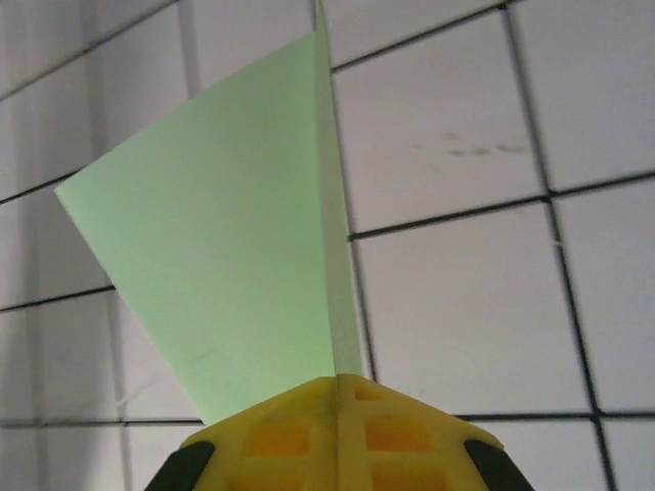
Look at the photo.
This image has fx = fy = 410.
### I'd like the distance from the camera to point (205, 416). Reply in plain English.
Its depth is about 265 mm.

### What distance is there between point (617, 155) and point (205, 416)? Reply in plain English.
Around 273 mm.

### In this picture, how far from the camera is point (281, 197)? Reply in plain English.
I'd estimate 239 mm.

